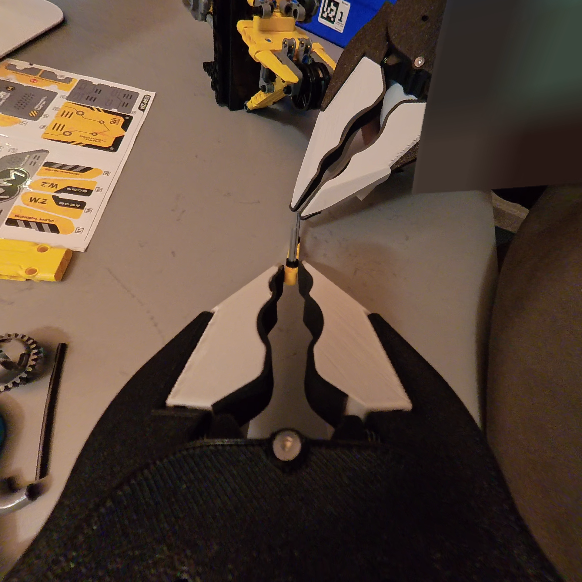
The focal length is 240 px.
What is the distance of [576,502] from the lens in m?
0.128

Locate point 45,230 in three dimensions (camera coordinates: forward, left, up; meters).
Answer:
(0.166, 0.167, 0.041)

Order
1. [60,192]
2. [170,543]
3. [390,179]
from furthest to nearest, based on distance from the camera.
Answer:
[390,179], [60,192], [170,543]

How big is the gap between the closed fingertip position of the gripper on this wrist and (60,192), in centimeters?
18.1

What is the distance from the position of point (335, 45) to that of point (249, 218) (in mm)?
375

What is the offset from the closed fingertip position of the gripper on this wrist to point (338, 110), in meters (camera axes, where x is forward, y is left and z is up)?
(0.009, -0.031, 0.105)

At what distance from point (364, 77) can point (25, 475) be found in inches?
11.29

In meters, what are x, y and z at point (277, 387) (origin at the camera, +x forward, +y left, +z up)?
(0.157, 0.009, -0.062)

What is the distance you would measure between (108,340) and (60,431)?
0.048m

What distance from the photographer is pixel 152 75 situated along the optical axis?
0.257m

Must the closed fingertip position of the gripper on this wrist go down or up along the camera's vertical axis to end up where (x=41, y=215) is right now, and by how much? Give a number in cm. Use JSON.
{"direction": "up", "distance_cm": 3.8}

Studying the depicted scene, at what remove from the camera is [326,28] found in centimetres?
36.5

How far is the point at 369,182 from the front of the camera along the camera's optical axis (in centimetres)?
16.2

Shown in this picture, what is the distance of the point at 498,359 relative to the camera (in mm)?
177

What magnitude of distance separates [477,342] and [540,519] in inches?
4.32

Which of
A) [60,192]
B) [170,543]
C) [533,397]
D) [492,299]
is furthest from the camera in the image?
[492,299]

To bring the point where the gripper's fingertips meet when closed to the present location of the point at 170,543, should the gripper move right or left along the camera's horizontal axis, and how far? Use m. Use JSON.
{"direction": "left", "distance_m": 0.020}

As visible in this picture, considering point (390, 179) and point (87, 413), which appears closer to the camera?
point (87, 413)

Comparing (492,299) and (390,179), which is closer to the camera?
(492,299)

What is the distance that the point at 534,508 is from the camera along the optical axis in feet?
0.453

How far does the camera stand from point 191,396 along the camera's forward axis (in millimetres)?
66

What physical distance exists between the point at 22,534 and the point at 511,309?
0.308 meters

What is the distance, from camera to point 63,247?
16.4 cm

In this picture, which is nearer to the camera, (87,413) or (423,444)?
(423,444)

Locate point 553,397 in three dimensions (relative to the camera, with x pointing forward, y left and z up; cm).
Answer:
(14.6, -15.7, -6.4)

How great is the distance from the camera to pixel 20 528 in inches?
4.28

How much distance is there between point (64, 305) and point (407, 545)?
19.5cm
